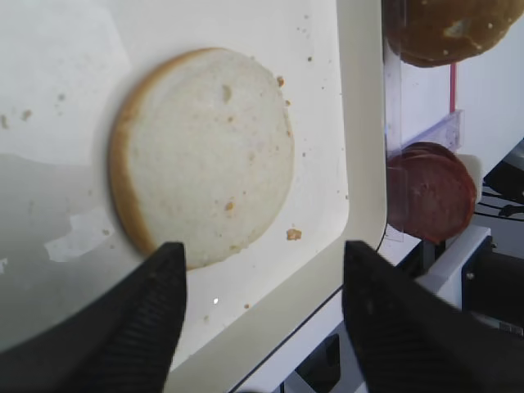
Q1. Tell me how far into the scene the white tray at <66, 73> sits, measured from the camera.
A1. 13.5 cm

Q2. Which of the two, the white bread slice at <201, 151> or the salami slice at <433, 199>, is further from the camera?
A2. The salami slice

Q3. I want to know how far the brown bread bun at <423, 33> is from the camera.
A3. 23.7 cm

